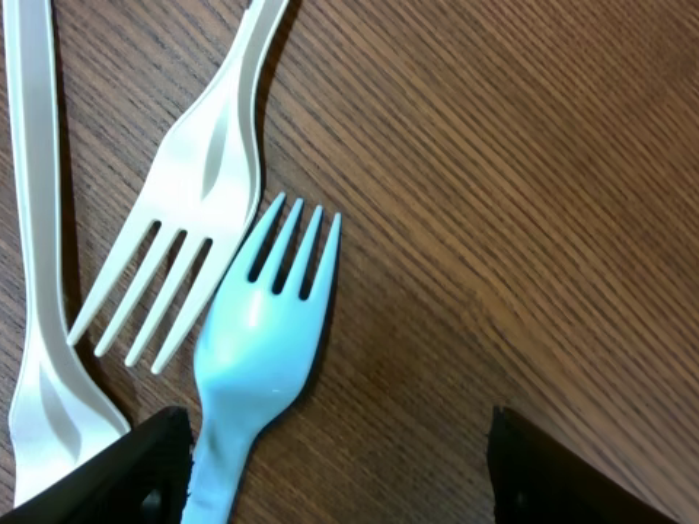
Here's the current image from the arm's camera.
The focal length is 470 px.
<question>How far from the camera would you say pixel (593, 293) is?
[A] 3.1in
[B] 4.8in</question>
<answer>B</answer>
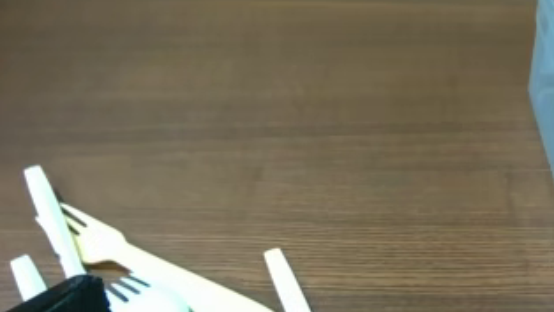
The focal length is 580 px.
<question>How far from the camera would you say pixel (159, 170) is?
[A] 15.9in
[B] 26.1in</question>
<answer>A</answer>
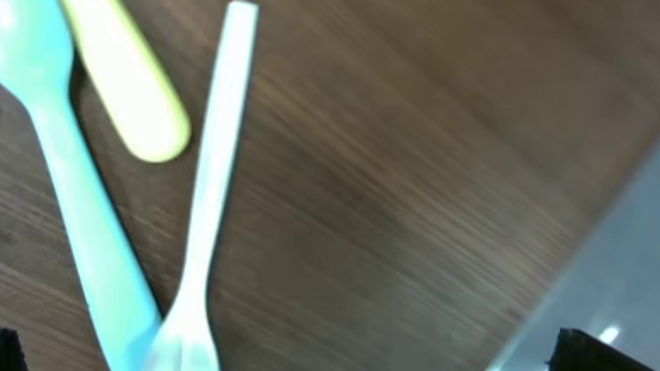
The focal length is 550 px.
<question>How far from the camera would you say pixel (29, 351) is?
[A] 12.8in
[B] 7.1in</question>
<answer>B</answer>
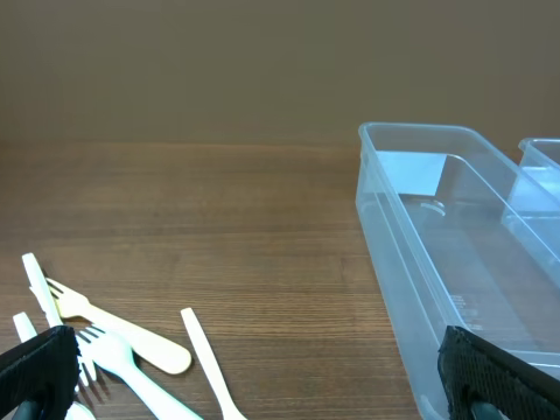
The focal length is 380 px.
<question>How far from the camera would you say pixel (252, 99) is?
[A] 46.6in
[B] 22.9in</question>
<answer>B</answer>
